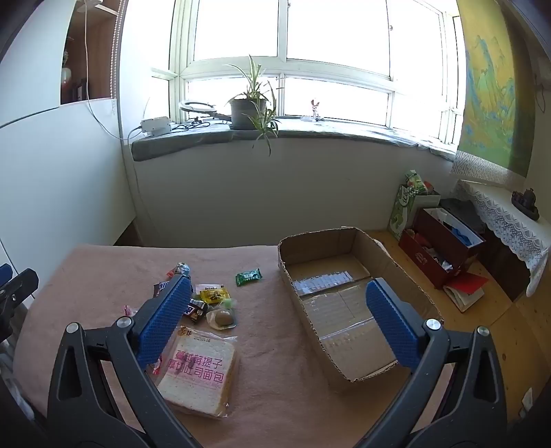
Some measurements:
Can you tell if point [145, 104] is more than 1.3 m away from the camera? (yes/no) No
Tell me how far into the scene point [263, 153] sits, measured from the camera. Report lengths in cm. About 72.8 cm
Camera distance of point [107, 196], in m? About 0.586 m
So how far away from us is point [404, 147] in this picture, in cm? About 75.3 cm
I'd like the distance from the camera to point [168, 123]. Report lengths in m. About 0.728 m
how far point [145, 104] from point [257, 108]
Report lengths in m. About 0.633 m
